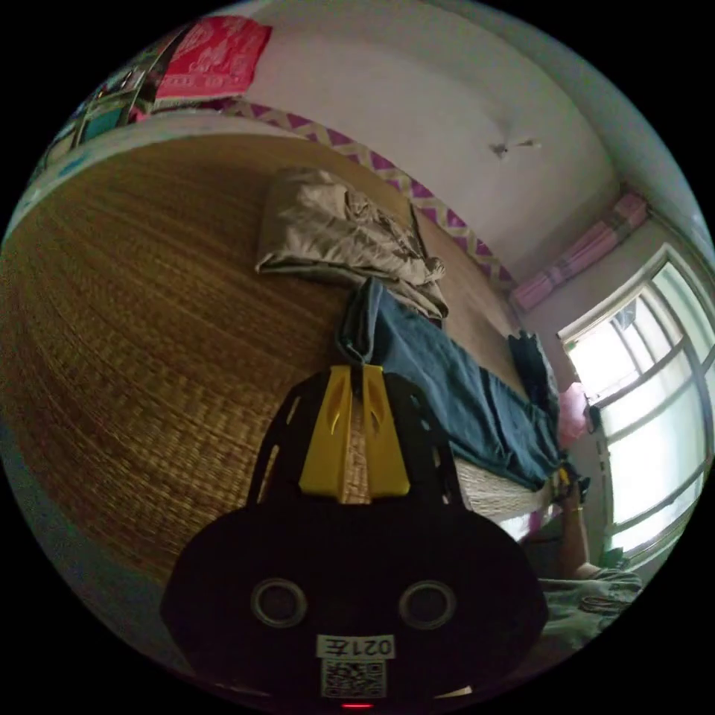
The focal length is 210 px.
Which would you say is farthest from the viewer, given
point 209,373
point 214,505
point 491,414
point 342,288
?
point 491,414

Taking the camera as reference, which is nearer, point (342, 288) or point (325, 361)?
point (325, 361)

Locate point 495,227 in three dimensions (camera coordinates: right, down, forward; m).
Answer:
(1.349, -1.364, 1.598)

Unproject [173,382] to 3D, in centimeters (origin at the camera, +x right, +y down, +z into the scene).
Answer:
(-18.0, 1.8, 15.3)

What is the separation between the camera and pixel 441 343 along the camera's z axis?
0.45 meters

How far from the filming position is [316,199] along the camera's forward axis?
33.0cm

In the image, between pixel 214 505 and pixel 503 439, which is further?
pixel 503 439

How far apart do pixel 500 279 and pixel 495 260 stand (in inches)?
9.63

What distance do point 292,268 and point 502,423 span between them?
2.043ft

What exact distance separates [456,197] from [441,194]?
0.15 metres

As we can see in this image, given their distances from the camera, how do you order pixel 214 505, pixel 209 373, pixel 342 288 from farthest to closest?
1. pixel 342 288
2. pixel 209 373
3. pixel 214 505

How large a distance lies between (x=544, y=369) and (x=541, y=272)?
1.63 metres

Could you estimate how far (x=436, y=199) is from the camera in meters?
1.54

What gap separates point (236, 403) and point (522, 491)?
718mm

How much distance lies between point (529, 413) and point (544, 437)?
16.7 centimetres

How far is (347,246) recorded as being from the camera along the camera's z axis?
1.009ft

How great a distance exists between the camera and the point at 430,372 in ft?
1.25

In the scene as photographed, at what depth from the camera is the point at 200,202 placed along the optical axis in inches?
10.16

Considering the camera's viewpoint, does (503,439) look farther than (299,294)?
Yes

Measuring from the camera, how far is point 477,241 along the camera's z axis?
1.76 metres

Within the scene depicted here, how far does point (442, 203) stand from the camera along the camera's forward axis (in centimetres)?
156.2

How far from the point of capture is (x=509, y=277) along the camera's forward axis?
192.6cm

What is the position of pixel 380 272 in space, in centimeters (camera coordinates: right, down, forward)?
(3.7, -17.4, 38.0)
